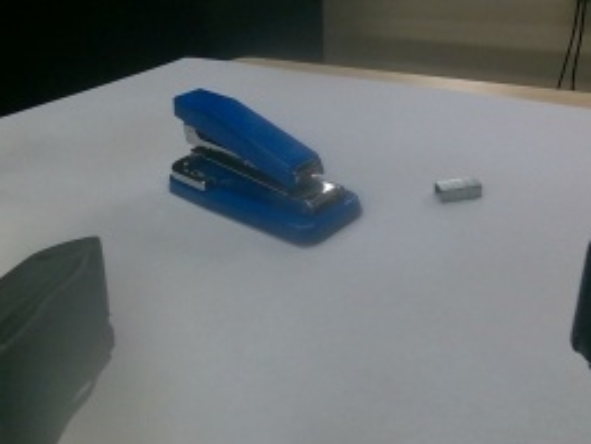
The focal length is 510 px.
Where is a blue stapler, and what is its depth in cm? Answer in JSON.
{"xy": [250, 173], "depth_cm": 29.8}
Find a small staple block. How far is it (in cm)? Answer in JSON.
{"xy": [452, 189], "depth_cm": 28.5}
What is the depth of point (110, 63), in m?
0.97
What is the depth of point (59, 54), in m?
0.91
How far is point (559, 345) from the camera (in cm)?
18.9
